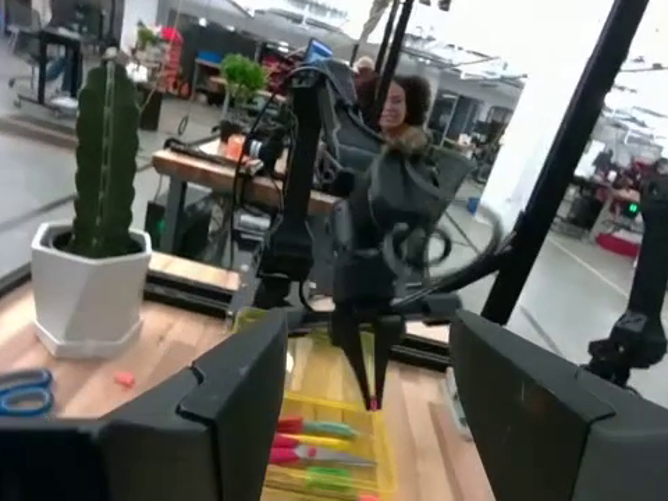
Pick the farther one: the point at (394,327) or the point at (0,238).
point at (0,238)

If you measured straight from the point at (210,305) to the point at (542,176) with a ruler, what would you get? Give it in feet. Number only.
1.9

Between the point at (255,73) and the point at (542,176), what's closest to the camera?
point at (542,176)

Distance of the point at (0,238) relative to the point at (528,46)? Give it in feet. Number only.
17.0

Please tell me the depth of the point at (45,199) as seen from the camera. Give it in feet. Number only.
10.6

